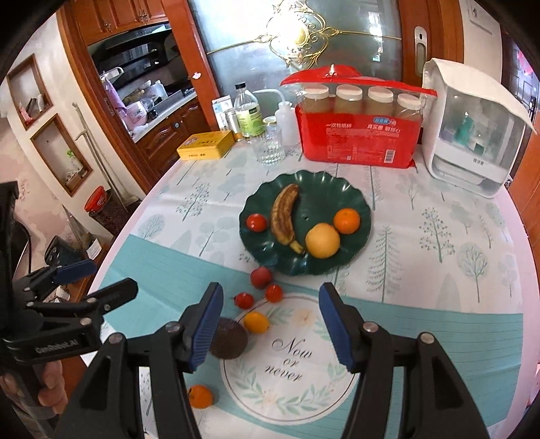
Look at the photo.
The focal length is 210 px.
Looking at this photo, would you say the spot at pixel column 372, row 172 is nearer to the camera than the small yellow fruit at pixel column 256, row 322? nope
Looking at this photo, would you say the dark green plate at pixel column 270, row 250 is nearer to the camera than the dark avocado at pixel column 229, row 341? nope
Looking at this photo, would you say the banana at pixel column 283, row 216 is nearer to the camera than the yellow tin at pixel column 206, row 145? yep
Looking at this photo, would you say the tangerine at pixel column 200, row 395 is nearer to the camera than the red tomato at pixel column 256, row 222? yep
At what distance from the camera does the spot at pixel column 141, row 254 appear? I'd estimate 16.7 in.
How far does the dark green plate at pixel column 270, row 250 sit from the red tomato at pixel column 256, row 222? I'd say 2.2 in.
